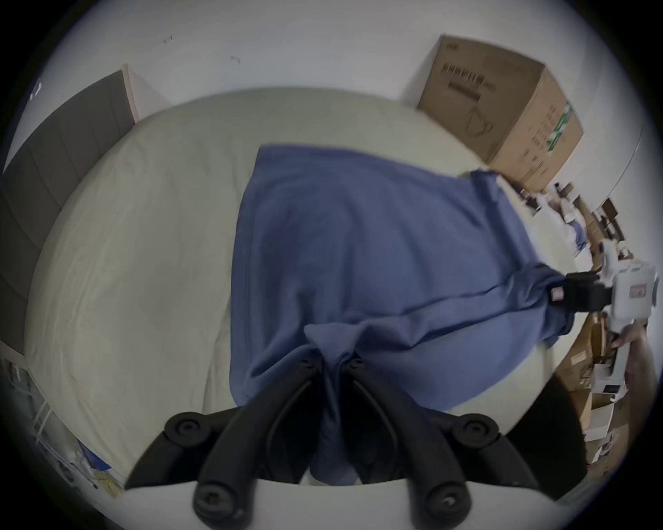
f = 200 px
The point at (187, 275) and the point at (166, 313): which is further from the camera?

point at (187, 275)

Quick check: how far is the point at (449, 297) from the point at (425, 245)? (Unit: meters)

0.069

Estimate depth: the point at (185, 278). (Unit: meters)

0.164

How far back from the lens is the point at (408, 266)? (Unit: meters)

0.205

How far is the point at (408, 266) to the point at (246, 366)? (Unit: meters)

0.185

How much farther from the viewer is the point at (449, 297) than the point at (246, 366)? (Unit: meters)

0.065

